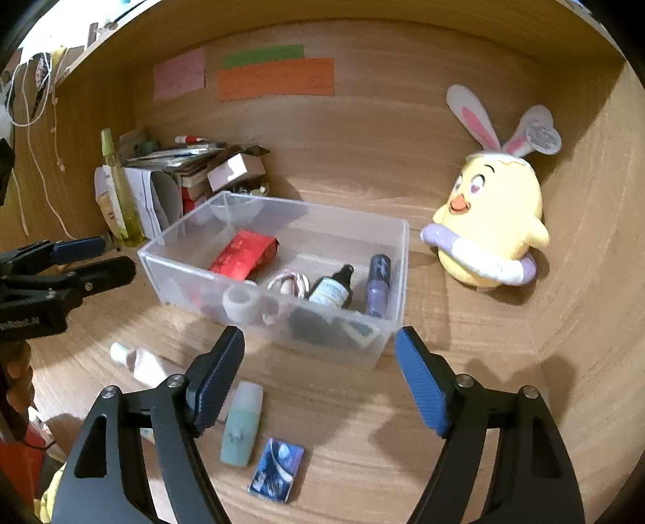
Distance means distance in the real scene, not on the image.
I'm wondering how far the spot at pixel (240, 247) is from the spot at pixel (340, 141).

22.4 cm

Let me know the depth of the spot at pixel (478, 147).

29.0 cm

Compare the depth of the spot at pixel (286, 224) and the spot at pixel (168, 379); which is closer to the camera?

the spot at pixel (168, 379)

Which is closer to the camera if you compare the spot at pixel (240, 247) and the spot at pixel (340, 141)?

the spot at pixel (240, 247)

